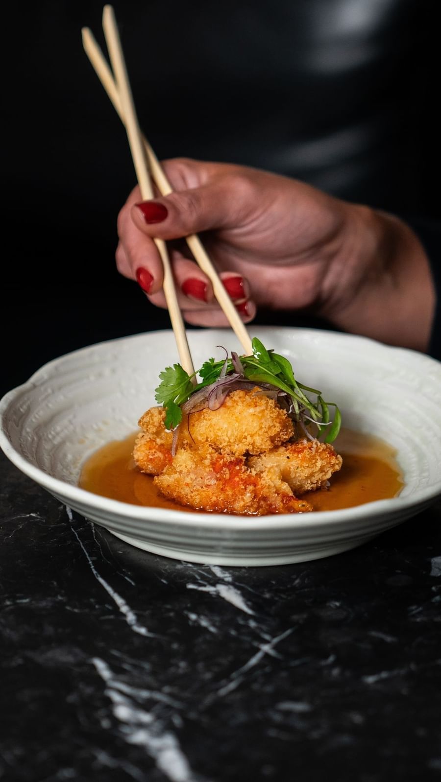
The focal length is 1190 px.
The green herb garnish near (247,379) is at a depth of 22.0in.
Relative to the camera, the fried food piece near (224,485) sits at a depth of 20.6in.
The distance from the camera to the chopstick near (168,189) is 27.3in.
